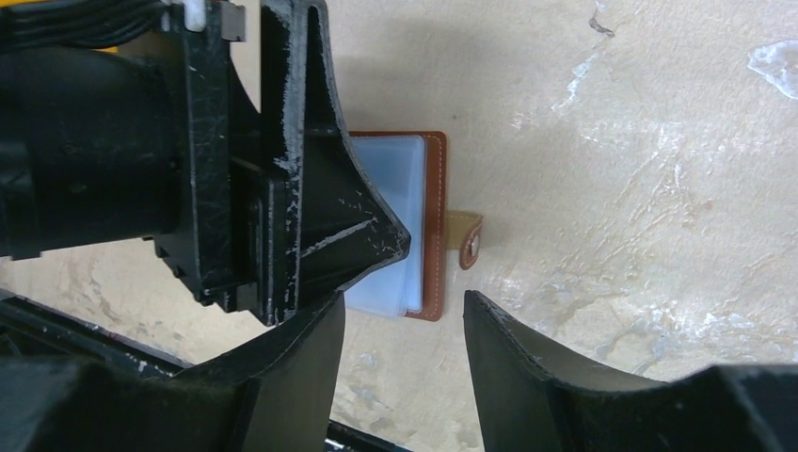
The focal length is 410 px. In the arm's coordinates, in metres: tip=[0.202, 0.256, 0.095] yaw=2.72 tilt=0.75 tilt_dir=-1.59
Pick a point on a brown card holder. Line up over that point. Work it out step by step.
Brown card holder: at (453, 226)
Spot straight below the gripper: (455, 260)
Gap right in the image ≈ -0.001 m
Gap up in the image ≈ 0.019 m
Image right, in the arm's axes = (cos(yaw), sin(yaw)) = (cos(2.72), sin(2.72)) = (-0.912, 0.409)
Image up, in the arm's axes = (-sin(yaw), cos(yaw)) = (-0.409, -0.912)
Move = gap right × image right + gap up × image up = -0.001 × (-0.912, 0.409) + 0.019 × (-0.409, -0.912) = (-0.007, -0.018) m
New position = tip + move = (0.202, 0.256) + (-0.007, -0.018) = (0.195, 0.238) m
Distance to move = √((-0.007)² + (-0.018)²) = 0.019 m
Lined up already (within 0.02 m)? 0.019 < 0.02, so yes
